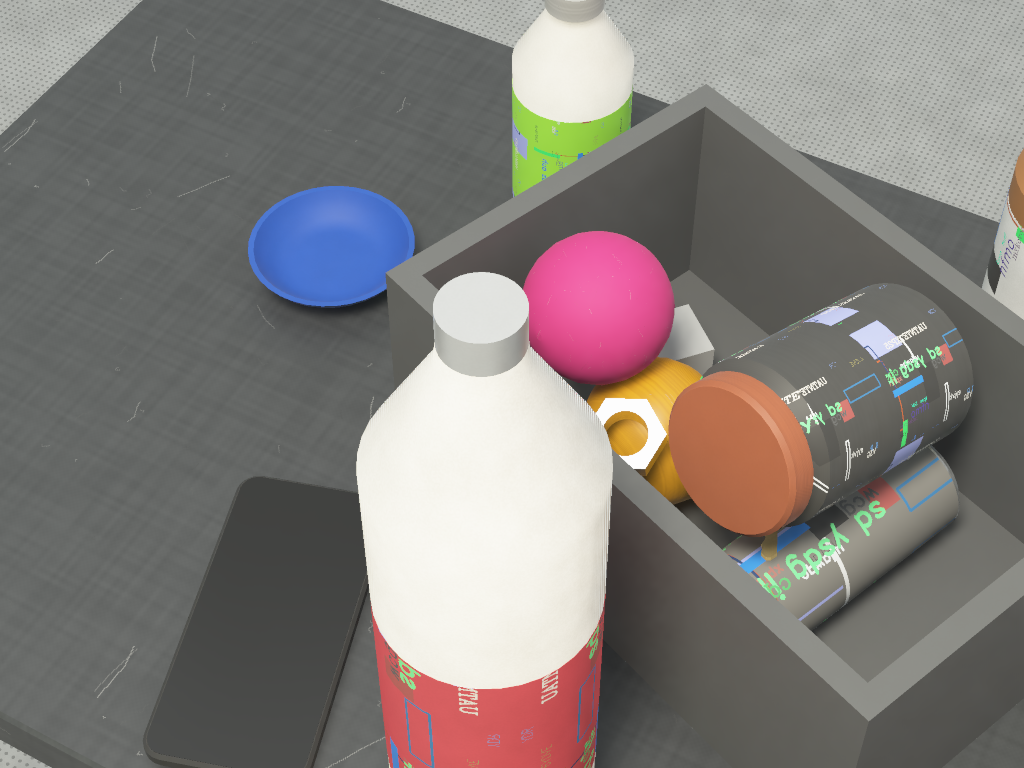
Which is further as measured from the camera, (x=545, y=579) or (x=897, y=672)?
(x=897, y=672)

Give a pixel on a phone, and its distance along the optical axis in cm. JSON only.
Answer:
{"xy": [265, 632], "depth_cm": 87.0}

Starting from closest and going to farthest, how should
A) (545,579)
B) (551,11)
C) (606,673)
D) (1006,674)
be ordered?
1. (545,579)
2. (1006,674)
3. (606,673)
4. (551,11)

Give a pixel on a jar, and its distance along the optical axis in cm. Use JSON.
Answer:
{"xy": [820, 409], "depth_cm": 77.9}

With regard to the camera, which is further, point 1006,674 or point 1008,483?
point 1008,483

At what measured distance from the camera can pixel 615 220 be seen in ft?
3.086

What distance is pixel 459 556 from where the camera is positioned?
62.2 centimetres

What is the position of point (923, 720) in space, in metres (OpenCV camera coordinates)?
(0.166, 0.135, 0.764)

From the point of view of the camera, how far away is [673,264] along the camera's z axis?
3.301 feet

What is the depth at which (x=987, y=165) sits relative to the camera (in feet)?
7.589

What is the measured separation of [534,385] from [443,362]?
32mm

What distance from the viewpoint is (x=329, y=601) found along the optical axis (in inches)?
34.66

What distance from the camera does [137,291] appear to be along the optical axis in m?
1.017

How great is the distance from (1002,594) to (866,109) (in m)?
1.704

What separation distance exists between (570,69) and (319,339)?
0.193 metres

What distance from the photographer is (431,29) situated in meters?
1.154

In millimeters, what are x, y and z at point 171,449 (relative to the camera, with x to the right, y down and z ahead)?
(-170, 33, 948)

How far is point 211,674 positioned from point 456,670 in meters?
0.217

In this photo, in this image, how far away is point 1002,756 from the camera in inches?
32.95
